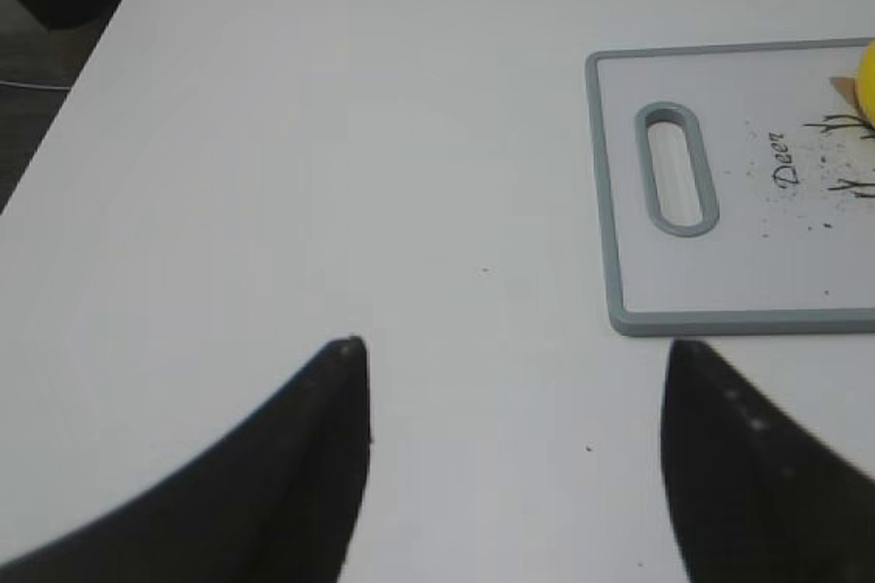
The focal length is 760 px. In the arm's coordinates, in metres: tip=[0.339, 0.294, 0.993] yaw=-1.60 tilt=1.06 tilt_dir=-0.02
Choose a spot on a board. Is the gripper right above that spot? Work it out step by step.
Board: pixel (816, 232)
Going straight down, the gripper lands: below the picture
Offset right in the picture ≈ 0.166 m
Offset up in the picture ≈ 0.206 m
Picture right, in the arm's axes = (cos(yaw), sin(yaw)) = (cos(-1.60), sin(-1.60)) = (-0.029, -1.000)
Picture up, in the arm's axes = (-sin(yaw), cos(yaw)) = (1.000, -0.029)
Move = offset right × picture right + offset up × picture up = 0.166 × (-0.029, -1.000) + 0.206 × (1.000, -0.029) = (0.201, -0.172) m
Target = tip + move = (0.339, 0.294) + (0.201, -0.172) = (0.540, 0.122) m
Distance to move = √(0.201² + (-0.172)²) = 0.265 m
Lined up (within 0.02 m)? 0.265 ≥ 0.02, so no
